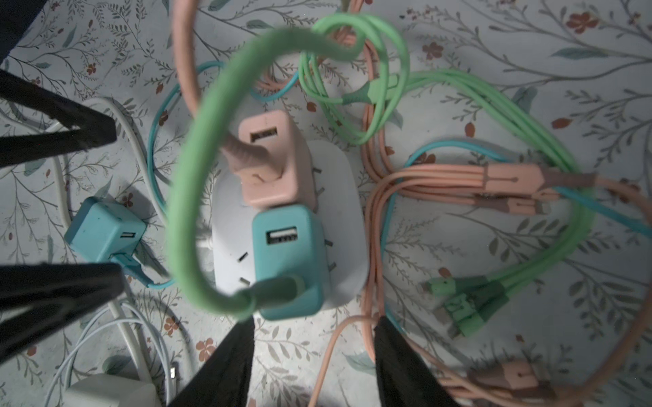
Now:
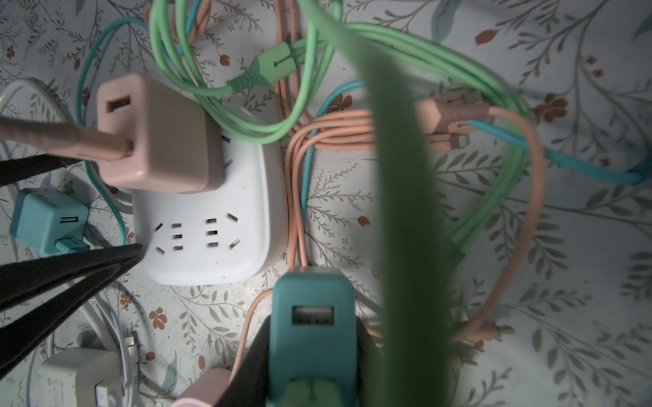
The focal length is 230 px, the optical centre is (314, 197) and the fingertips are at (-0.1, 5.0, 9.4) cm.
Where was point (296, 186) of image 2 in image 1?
[377, 229]
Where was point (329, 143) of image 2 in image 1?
[416, 191]
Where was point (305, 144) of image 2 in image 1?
[390, 190]
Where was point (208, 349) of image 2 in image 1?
[261, 392]
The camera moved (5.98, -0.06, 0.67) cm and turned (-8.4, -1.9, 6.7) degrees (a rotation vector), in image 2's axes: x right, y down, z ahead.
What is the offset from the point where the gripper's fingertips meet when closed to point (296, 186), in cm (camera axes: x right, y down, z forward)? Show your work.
Same point in image 1: (377, 229)
Lens distortion: small
Without the rotation = (377, 229) rotated by (8.4, 1.9, -6.7) degrees = (386, 187)
Disparity in x = 386 - 296 = 90 px
Pixels from centre = 386 - 314 = 72 px
Depth = (focal length * move right - pixels from centre * move ahead) / disparity = (230 * 5.98 - 72 * 0.67) / 90 = (1375.4 - 48.24) / 90 = 1327.16 / 90 = 14.7 cm
Right of the camera = (x - centre x) * depth / focal length = (296 - 314) * 14.7 / 230 = -1.2 cm
Down from the camera = (y - centre y) * depth / focal length = (186 - 197) * 14.7 / 230 = -0.7 cm
From the fingertips = (right, down, depth) - fingertips = (-1.2, -0.7, 14.7) - (-0.1, 5.0, 9.4) = (-1.1, -5.7, 5.3) cm
Between the fingers? no
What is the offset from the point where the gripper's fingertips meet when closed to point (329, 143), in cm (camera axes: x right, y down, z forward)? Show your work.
Same point in image 1: (416, 191)
Lens distortion: small
Without the rotation = (416, 191) rotated by (8.4, 1.9, -6.7) degrees = (424, 144)
Disparity in x = 424 - 329 = 95 px
Pixels from centre = 424 - 314 = 110 px
Depth = (focal length * move right - pixels from centre * move ahead) / disparity = (230 * 5.98 - 110 * 0.67) / 95 = (1375.4 - 73.7) / 95 = 1301.7 / 95 = 13.7 cm
Right of the camera = (x - centre x) * depth / focal length = (329 - 314) * 13.7 / 230 = 0.9 cm
Down from the camera = (y - centre y) * depth / focal length = (143 - 197) * 13.7 / 230 = -3.2 cm
From the fingertips = (right, down, depth) - fingertips = (0.9, -3.2, 13.7) - (-0.1, 5.0, 9.4) = (1.0, -8.2, 4.3) cm
Between the fingers? no
